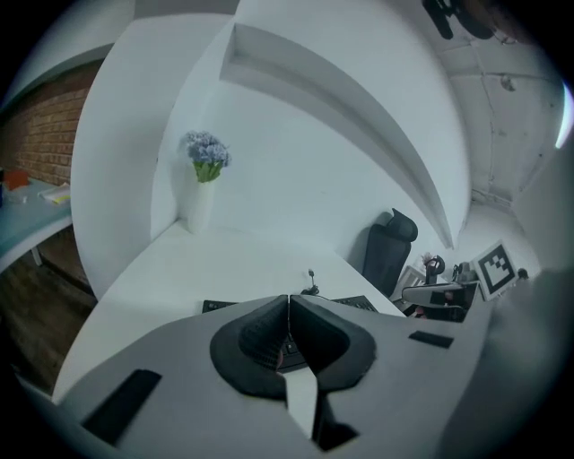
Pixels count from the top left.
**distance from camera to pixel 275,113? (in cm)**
Depth: 42.3cm.

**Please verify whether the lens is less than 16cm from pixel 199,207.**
No.

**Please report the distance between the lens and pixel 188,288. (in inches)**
8.6in, roughly.

